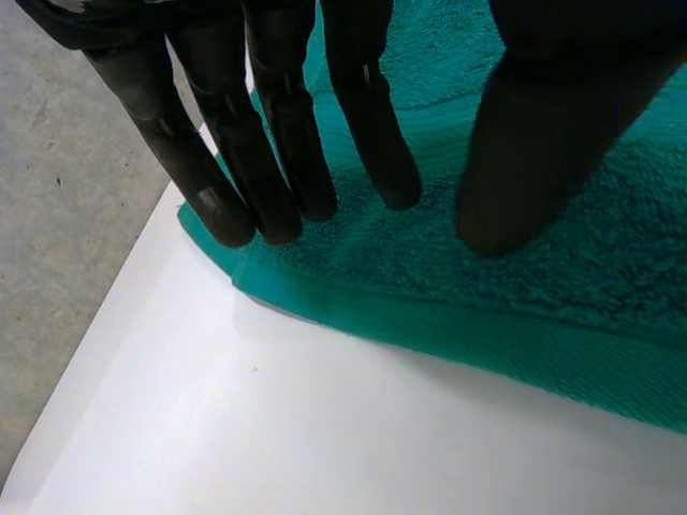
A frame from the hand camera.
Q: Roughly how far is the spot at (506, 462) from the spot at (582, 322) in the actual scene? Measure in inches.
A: 1.6 in
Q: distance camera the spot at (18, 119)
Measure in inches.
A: 16.9 in
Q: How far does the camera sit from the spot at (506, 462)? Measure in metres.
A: 0.103 m
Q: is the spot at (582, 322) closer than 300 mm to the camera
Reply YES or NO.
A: YES
